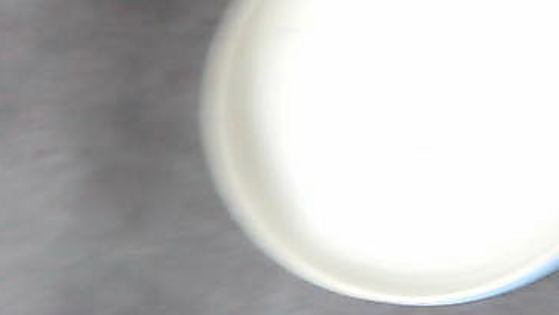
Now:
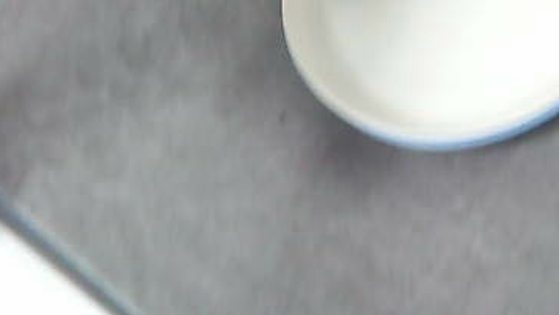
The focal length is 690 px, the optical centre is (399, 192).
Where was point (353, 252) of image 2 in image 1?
[137, 280]
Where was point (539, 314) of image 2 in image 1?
[329, 300]
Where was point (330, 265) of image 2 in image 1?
[115, 299]
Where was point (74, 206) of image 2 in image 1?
out of view
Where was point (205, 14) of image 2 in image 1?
out of view
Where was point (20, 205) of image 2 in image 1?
out of view
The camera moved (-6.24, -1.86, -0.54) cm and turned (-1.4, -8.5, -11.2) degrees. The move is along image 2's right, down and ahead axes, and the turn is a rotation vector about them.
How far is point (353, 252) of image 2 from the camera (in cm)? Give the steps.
Same point in image 1: (137, 280)
Lens distortion: small
Without the rotation = (137, 280) rotated by (1.4, 8.5, 11.2) degrees = (239, 219)
Parallax in x = 239 - 353 = -114 px
Pixels from centre = 239 - 399 = -160 px
Depth = (focal length * move right - pixels from centre * move ahead) / parallax = (690 * (-6.24) - (-160) * (-0.54)) / (-114) = (-4305.6 - 86.4) / (-114) = -4392 / (-114) = 38.5 cm
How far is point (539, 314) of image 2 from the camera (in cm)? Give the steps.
Same point in image 1: (329, 300)
Lens distortion: small
Without the rotation = (329, 300) rotated by (1.4, 8.5, 11.2) degrees = (413, 277)
Parallax in x = 413 - 539 = -126 px
Pixels from centre = 413 - 399 = 14 px
Depth = (focal length * move right - pixels from centre * move ahead) / parallax = (690 * (-6.24) - 14 * (-0.54)) / (-126) = (-4305.6 - (-7.56)) / (-126) = -4298.04 / (-126) = 34.1 cm
